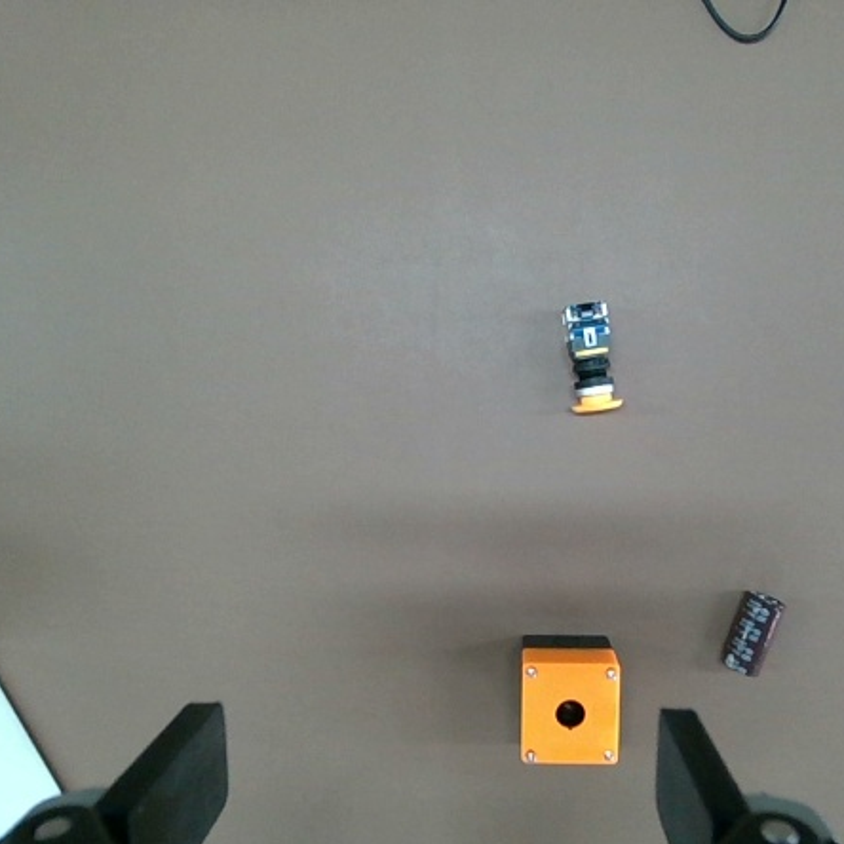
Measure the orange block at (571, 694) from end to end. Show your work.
Physical size ≈ 9.3 cm
Edges: (571, 637), (571, 763)
Apparent size = 763 - 637 = 126 px
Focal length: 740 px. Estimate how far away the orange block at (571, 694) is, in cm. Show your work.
Distance = focal length * physical size / apparent size = 740 * 9.3 / 126 = 54.6 cm
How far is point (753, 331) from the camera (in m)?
0.57
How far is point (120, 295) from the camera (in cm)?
58.0
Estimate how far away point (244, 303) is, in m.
0.58
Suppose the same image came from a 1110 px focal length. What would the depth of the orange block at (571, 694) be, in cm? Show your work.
Distance = focal length * physical size / apparent size = 1110 * 9.3 / 126 = 81.9 cm
